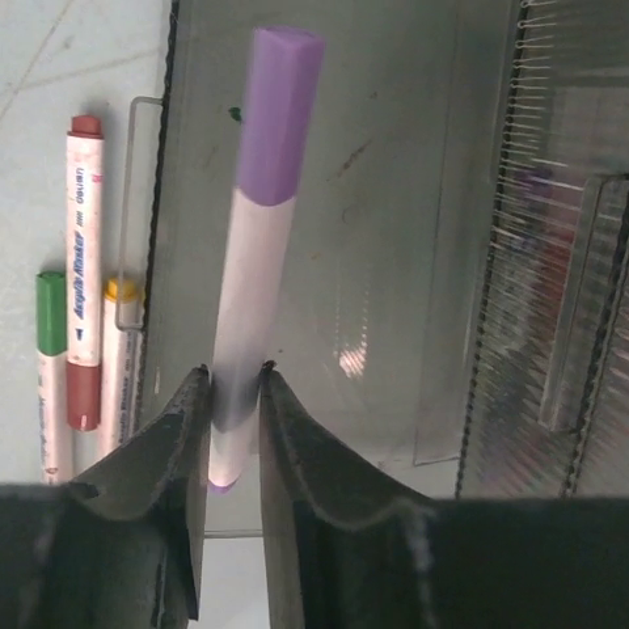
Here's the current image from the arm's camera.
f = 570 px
Pushing it away from the image centre, which direction does the red marker at pixel column 83, row 138 go: left or right?

Left

Sweeping across the image from its left edge, which of the purple-capped marker at pixel column 287, row 49 or the red marker at pixel column 83, row 138 would the gripper draw level with first?

The red marker

